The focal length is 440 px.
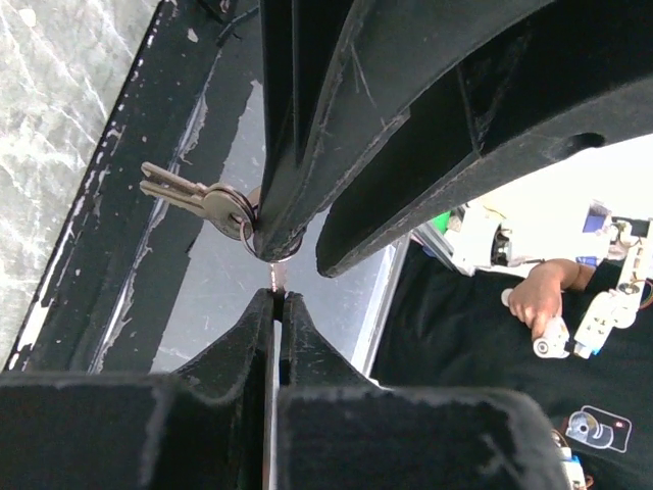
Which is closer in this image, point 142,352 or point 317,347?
point 317,347

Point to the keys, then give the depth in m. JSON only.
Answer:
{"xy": [196, 200], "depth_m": 0.133}

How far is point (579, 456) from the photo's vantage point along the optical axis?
805mm

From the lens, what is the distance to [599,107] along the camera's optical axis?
0.073 m

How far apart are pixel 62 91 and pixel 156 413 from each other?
0.338m

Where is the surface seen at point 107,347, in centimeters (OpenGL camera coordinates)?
(-18.1, -8.5, -35.1)

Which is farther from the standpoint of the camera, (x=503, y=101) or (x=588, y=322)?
(x=588, y=322)

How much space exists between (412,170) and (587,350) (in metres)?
0.875

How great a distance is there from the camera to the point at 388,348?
1038 millimetres

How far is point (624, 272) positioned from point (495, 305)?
0.814 ft

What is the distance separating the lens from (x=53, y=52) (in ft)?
0.944

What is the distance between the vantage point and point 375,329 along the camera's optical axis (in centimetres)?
75.5

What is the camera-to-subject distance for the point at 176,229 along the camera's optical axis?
1.277 ft

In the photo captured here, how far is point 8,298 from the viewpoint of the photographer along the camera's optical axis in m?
0.289

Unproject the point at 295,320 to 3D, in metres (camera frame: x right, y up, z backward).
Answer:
(-0.008, -0.019, -0.111)

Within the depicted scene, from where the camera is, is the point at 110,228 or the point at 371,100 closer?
the point at 371,100

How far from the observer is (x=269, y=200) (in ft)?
0.401

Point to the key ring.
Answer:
(249, 226)

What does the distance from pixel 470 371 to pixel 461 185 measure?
2.992 ft
